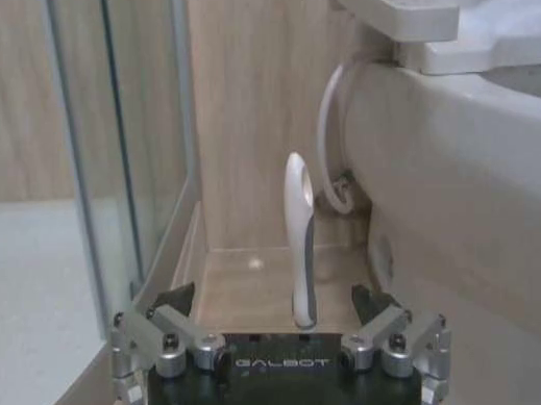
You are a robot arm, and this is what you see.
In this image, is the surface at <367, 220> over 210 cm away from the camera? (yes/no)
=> no
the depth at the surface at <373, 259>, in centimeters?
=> 84.2 cm
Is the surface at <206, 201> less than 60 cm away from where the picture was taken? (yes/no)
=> no
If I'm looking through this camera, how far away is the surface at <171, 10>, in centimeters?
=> 69.6 cm
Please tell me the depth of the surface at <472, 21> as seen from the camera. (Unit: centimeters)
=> 48.4 cm
